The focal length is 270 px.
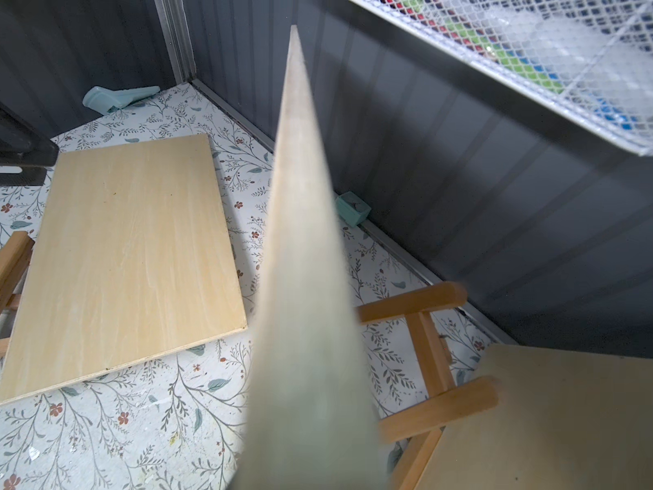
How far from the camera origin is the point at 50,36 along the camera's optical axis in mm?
477

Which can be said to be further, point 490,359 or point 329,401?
point 490,359

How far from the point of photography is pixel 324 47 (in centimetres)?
43.4

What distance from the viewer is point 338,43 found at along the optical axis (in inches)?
16.36

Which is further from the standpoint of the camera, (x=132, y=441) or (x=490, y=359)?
(x=490, y=359)

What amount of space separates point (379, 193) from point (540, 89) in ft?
1.08

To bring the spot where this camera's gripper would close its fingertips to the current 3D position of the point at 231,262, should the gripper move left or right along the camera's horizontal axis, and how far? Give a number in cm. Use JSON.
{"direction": "left", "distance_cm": 14.6}

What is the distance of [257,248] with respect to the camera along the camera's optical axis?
500mm

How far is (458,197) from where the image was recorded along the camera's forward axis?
43.2 centimetres

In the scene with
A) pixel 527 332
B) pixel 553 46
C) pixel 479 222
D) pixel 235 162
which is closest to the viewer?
pixel 553 46

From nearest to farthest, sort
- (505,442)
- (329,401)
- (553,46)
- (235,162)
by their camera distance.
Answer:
(329,401) → (553,46) → (505,442) → (235,162)

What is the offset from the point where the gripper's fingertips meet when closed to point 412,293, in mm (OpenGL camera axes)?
(86, 8, -165)

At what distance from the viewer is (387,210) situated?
0.54 meters

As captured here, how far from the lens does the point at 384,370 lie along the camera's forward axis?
0.44 metres

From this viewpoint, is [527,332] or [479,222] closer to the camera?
[479,222]

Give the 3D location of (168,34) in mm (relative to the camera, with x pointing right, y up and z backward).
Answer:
(-386, 478, -627)

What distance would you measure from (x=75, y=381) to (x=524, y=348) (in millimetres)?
574

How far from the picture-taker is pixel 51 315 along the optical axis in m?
0.34

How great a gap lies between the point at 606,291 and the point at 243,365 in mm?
480

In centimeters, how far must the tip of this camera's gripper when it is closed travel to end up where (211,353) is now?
36.1

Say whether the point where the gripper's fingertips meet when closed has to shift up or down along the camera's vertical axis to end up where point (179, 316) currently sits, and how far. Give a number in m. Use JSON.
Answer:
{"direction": "down", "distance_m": 0.044}

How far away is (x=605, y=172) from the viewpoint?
0.31 metres

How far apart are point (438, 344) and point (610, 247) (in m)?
0.26

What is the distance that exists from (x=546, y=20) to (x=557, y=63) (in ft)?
0.09

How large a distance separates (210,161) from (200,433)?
0.45 meters

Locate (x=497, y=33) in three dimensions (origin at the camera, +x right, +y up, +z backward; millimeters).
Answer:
(129, 150, -219)

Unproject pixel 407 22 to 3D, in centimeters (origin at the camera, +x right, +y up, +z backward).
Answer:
(6.5, 16.9, -22.9)
